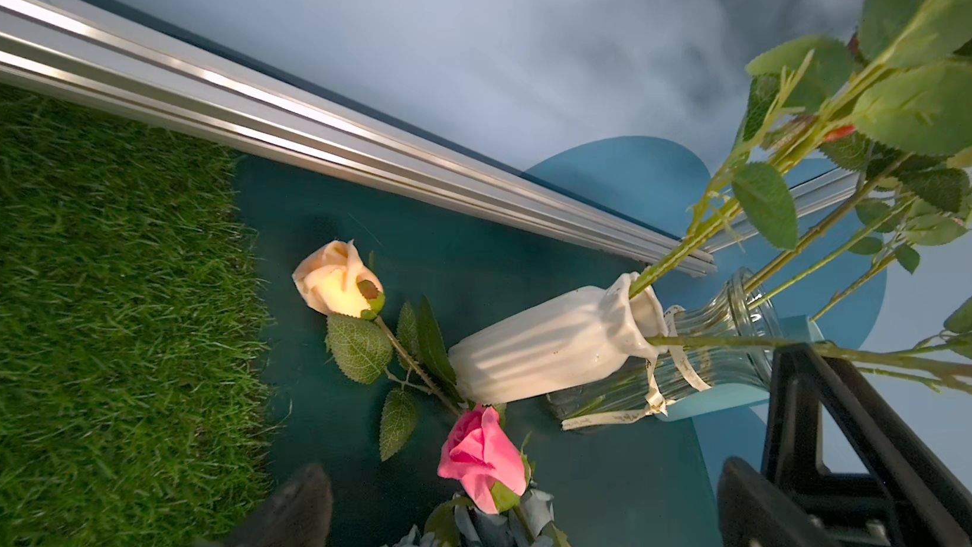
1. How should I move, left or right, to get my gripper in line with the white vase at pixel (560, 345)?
Pretty sure it's right.
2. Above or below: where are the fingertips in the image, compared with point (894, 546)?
In the image, the fingertips are above point (894, 546).
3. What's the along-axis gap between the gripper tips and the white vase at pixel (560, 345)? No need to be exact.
Approx. 14 centimetres.
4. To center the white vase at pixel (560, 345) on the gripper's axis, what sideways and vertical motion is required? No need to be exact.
Move 2 centimetres right and 8 centimetres down.
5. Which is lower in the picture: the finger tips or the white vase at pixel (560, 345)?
The finger tips are lower in the picture.
